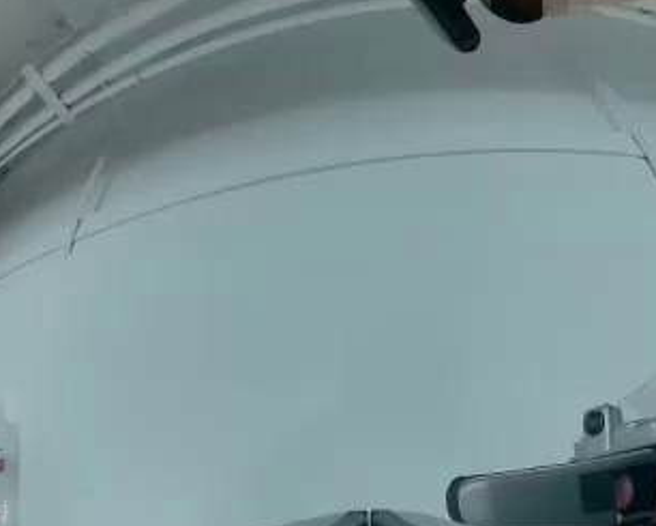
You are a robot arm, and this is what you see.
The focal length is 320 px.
Kindly provide the distance between pixel (271, 331) and pixel (170, 368).
Options: 48.9 centimetres | 34.1 centimetres
34.1 centimetres
Which of pixel (380, 86) and pixel (170, 368) is the camera farther from?
Options: pixel (170, 368) | pixel (380, 86)
pixel (380, 86)
Report the depth value at pixel (352, 426).
Options: 111.3 centimetres | 187.6 centimetres | 66.1 centimetres
66.1 centimetres
the depth at pixel (76, 254)?
Options: 79.4 centimetres | 391.0 centimetres | 229.8 centimetres | 135.1 centimetres
135.1 centimetres
